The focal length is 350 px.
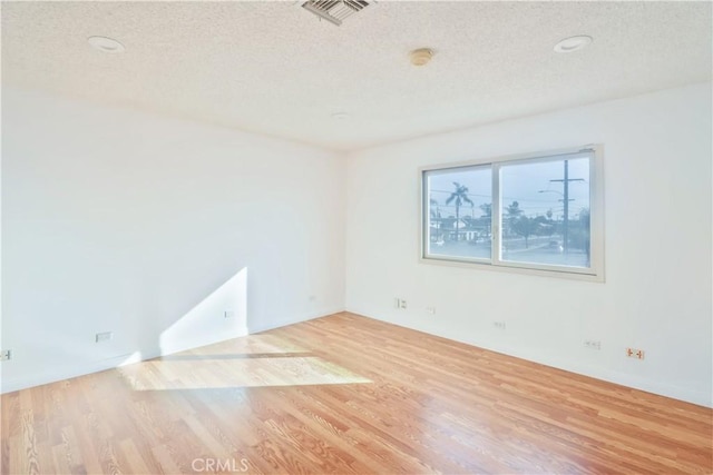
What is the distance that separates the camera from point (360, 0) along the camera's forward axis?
5.64 feet

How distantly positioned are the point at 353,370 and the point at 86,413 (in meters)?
2.12

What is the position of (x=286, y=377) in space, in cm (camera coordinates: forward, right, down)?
(318, -64, 129)

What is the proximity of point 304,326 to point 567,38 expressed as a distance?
13.6ft

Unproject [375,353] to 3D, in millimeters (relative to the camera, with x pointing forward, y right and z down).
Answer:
(3814, 214, 1275)

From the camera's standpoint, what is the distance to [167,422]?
2.46m

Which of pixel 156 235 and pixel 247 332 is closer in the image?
pixel 156 235

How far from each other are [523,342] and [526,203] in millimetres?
1494

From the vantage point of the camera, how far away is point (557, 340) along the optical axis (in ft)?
11.4

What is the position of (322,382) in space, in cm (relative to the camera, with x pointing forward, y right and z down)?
(311, -31, 130)

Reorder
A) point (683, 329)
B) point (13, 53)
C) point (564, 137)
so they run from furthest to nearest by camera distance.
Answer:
point (564, 137), point (683, 329), point (13, 53)

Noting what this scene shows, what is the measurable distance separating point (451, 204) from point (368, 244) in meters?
1.44

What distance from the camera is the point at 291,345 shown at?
4035mm

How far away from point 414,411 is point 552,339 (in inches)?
70.2

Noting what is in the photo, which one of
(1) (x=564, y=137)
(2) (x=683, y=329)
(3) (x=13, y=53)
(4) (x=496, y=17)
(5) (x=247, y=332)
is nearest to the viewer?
(4) (x=496, y=17)

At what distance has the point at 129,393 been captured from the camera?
113 inches

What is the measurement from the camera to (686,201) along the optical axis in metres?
2.80

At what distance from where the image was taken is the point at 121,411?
2.60 metres

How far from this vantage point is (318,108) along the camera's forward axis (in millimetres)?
3363

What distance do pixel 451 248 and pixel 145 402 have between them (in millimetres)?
3531

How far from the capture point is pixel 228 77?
264cm

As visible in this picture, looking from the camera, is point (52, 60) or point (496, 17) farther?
point (52, 60)
